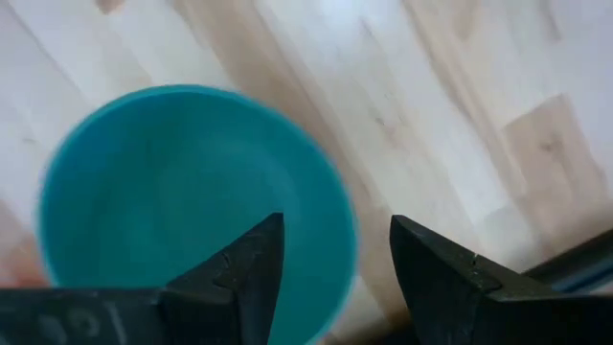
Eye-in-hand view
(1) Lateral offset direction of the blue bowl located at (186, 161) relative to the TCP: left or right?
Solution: Left
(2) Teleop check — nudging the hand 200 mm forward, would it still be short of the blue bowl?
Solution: Nope
